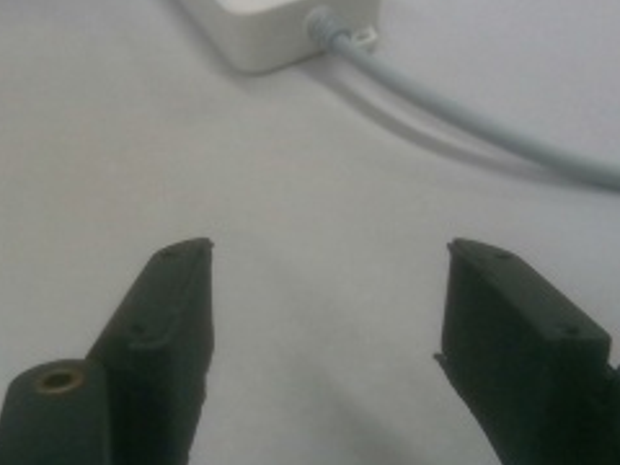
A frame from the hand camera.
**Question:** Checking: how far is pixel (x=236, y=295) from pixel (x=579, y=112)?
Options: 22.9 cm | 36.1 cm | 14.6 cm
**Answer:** 14.6 cm

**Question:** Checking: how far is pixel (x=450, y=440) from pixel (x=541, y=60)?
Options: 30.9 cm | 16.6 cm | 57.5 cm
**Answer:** 16.6 cm

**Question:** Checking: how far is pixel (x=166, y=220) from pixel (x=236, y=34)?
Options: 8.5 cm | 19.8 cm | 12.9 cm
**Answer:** 8.5 cm

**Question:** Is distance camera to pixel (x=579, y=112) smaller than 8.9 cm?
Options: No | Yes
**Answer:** No

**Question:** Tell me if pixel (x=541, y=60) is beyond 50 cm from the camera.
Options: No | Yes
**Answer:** No

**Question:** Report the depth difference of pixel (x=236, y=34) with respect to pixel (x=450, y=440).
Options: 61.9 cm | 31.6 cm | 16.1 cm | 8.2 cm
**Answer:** 8.2 cm

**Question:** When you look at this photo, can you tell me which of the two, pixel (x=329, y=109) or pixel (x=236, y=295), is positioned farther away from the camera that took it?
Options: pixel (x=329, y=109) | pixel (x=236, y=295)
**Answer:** pixel (x=329, y=109)

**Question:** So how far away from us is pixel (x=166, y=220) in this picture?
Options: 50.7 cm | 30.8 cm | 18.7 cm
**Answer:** 18.7 cm

